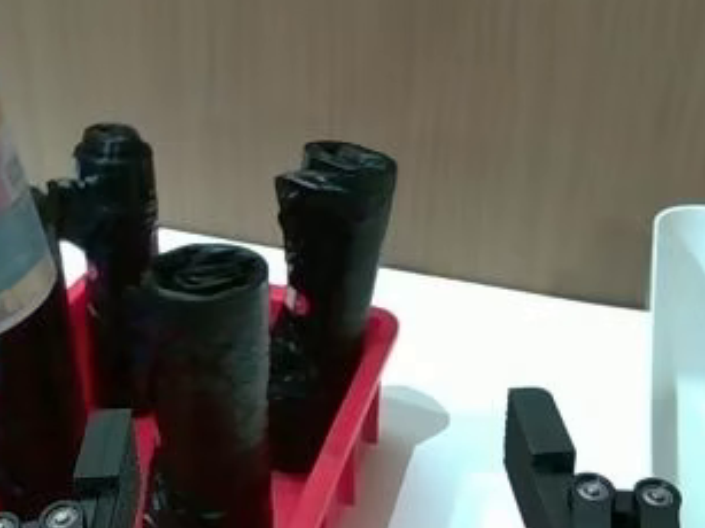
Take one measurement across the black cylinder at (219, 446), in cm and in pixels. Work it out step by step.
True span ≈ 4.2 cm
Endpoints: (159, 446), (267, 446)
Apparent span = 267 - 159 = 108 px
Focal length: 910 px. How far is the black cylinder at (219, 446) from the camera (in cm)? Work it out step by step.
Depth = focal length · true span / apparent span = 910 · 4.2 / 108 = 35.4 cm
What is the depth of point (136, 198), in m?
0.451
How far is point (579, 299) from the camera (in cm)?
62.1
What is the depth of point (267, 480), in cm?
36.4
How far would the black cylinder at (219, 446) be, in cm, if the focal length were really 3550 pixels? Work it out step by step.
Depth = focal length · true span / apparent span = 3550 · 4.2 / 108 = 138.1 cm
